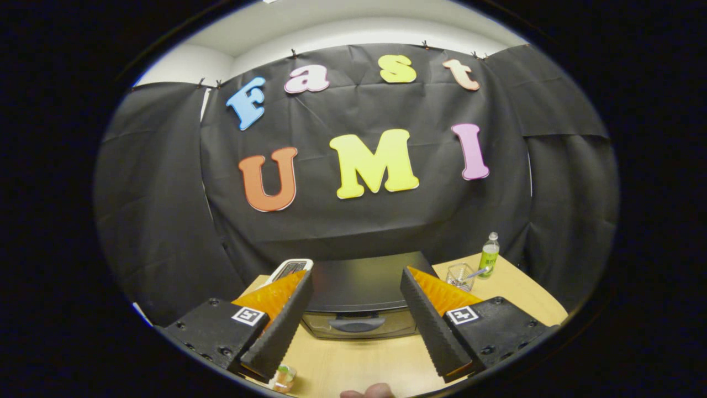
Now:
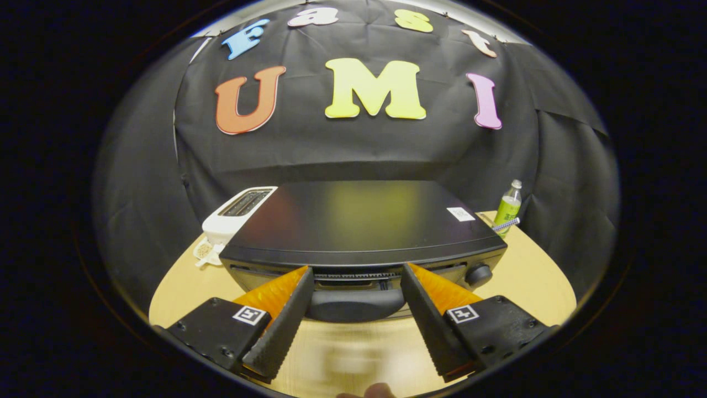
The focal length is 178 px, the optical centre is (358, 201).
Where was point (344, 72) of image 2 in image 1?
[347, 153]
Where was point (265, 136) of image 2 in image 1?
[292, 214]
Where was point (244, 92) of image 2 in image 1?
[265, 172]
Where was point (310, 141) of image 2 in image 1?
[328, 219]
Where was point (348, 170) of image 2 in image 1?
[361, 239]
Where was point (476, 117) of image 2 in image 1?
[463, 173]
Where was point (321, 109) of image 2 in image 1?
[333, 190]
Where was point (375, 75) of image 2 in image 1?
[372, 151]
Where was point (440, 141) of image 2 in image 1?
[433, 203]
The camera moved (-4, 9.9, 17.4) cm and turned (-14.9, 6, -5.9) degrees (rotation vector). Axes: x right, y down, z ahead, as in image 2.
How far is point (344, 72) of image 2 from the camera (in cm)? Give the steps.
Same point in image 1: (347, 153)
Lens distortion: too large to triangulate
Depth ≈ 45.1 cm
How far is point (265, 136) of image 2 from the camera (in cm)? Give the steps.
Same point in image 1: (292, 214)
Lens distortion: too large to triangulate
Depth ≈ 49.9 cm
